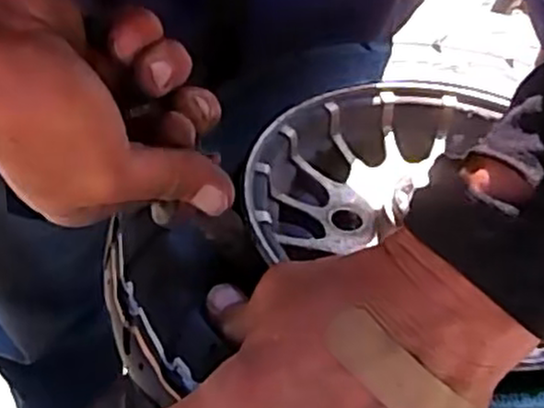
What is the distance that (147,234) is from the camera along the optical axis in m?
0.36

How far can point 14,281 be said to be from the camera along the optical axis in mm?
719

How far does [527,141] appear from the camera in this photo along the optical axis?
241 mm

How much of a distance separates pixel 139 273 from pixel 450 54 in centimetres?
26.7

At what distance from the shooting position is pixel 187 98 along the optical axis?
1.056 feet

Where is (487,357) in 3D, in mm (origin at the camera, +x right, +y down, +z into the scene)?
(77, 55, 259)

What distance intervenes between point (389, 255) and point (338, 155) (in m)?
0.19

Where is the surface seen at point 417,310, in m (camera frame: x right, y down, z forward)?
(0.051, 0.038, 0.257)

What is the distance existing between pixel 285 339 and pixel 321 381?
0.069 feet

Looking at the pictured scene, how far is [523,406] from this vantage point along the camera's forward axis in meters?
0.31

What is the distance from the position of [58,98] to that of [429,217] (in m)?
0.14

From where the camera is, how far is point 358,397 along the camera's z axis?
257 mm

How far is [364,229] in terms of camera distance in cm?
40.6

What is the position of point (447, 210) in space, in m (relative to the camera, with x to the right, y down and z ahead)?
(0.062, 0.003, 0.260)

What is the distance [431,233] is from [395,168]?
20.1cm

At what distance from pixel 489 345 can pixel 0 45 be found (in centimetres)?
20.2

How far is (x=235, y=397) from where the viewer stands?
262 millimetres

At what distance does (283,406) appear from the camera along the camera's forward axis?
0.26 m
